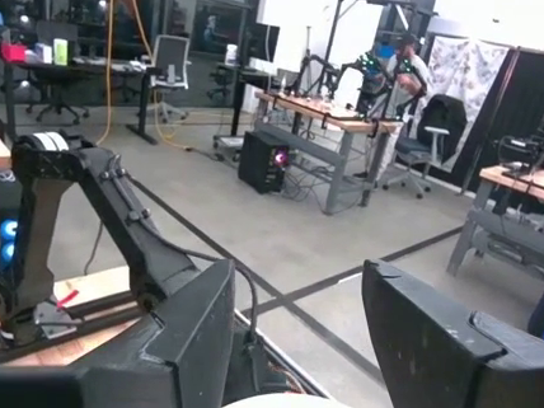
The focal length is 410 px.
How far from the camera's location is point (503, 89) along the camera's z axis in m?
4.32

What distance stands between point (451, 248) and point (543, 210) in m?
0.78

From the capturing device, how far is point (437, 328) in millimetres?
75

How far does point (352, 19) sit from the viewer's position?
3883 millimetres

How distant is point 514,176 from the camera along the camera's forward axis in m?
2.76

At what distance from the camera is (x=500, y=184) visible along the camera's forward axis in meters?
2.76

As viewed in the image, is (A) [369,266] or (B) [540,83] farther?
(B) [540,83]

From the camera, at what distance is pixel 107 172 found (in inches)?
19.75

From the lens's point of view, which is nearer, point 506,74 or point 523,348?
point 523,348

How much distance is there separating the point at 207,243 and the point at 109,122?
2848 mm

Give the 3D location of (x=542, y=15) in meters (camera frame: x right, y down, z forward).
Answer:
(2.774, -1.932, 4.257)

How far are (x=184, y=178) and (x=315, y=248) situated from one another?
1546 mm

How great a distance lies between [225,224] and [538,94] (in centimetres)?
334.4

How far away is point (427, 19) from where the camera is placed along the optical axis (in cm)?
510.0

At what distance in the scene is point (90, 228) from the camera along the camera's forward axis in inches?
107.21

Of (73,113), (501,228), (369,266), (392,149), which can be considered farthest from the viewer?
(73,113)

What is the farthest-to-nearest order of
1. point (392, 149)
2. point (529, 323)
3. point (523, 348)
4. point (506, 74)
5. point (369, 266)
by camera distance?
point (506, 74)
point (392, 149)
point (529, 323)
point (369, 266)
point (523, 348)

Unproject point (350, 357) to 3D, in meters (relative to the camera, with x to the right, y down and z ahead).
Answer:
(0.394, 0.777, 2.081)

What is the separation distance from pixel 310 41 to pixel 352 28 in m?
0.61

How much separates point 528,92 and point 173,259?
469.4cm

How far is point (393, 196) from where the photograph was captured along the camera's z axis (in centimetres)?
451.2

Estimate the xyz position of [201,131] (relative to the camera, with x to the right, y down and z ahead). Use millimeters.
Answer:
(-919, -940, 5390)
